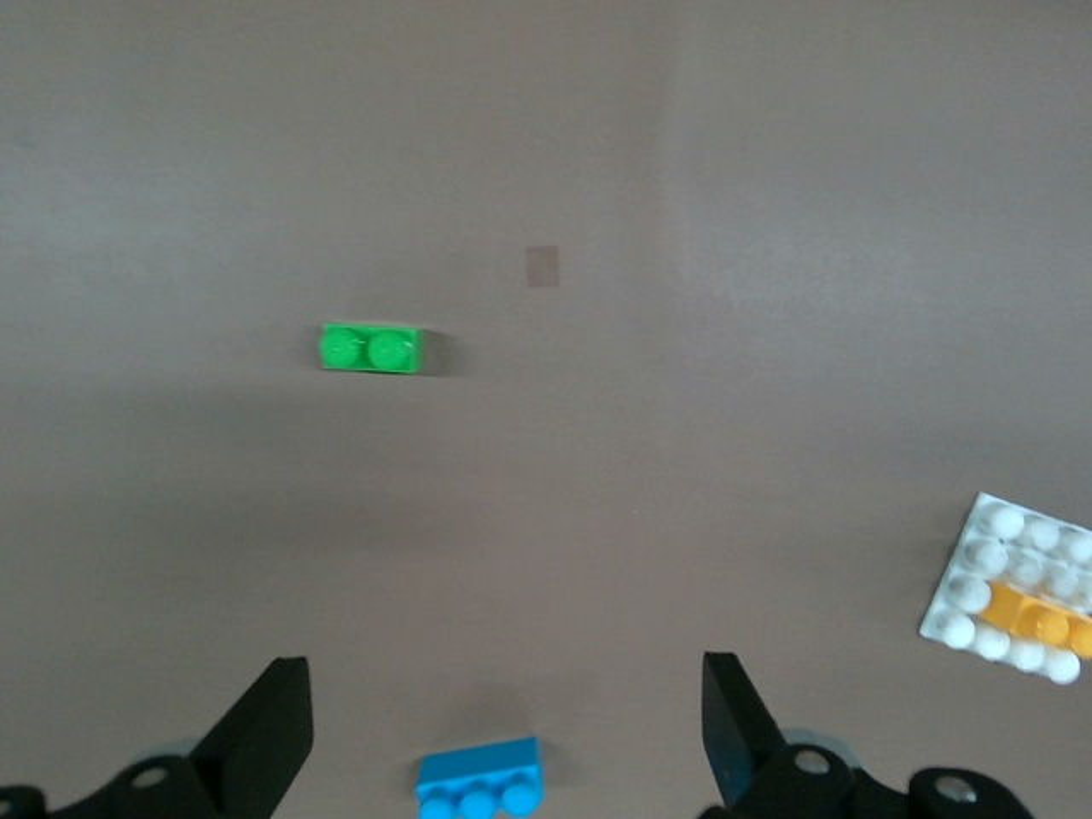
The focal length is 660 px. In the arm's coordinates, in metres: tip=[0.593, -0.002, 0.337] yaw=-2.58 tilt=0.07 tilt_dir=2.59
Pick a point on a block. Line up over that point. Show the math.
Block: pixel (471, 784)
Going straight down, the gripper lands at: (524, 431)
Gap right in the picture ≈ -0.049 m
Gap up in the picture ≈ -0.269 m
Picture right, in the arm's axes = (cos(yaw), sin(yaw)) = (cos(-2.58), sin(-2.58)) = (-0.846, -0.533)
Picture up, in the arm's axes = (-sin(yaw), cos(yaw)) = (0.533, -0.846)
Move = gap right * picture right + gap up * picture up = -0.049 * (-0.846, -0.533) + (-0.269) * (0.533, -0.846) = (-0.102, 0.254) m
New position = tip + move = (0.593, -0.002) + (-0.102, 0.254) = (0.491, 0.252) m
Length of the move = sqrt((-0.102)^2 + 0.254^2) = 0.274 m
Lined up before moving (within 0.02 m)? 0.274 >= 0.02, so no
